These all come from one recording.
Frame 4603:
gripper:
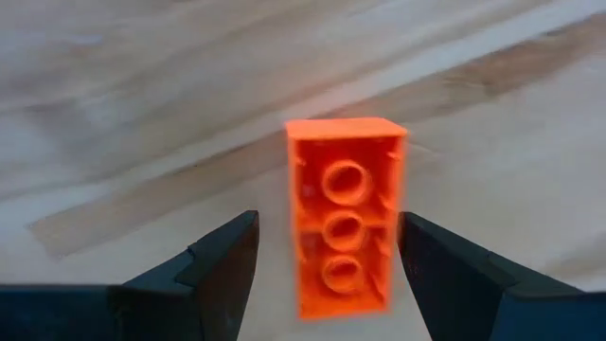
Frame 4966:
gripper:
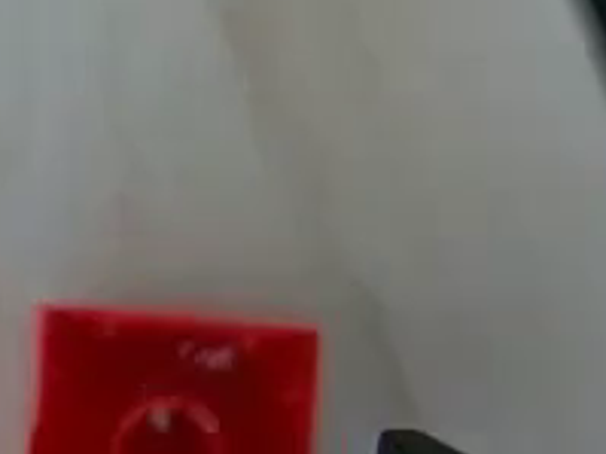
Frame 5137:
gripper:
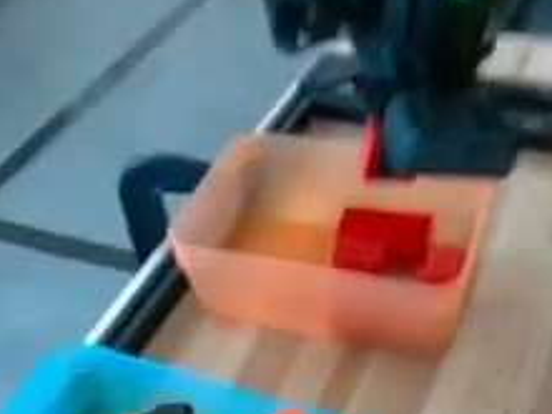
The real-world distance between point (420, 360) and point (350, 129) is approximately 26 cm.
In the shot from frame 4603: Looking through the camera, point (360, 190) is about 9 cm away.
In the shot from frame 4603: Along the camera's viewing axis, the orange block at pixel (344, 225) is 10 cm out.
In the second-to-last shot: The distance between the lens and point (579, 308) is 15 cm.
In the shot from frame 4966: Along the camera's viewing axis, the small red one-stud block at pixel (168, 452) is 11 cm out.
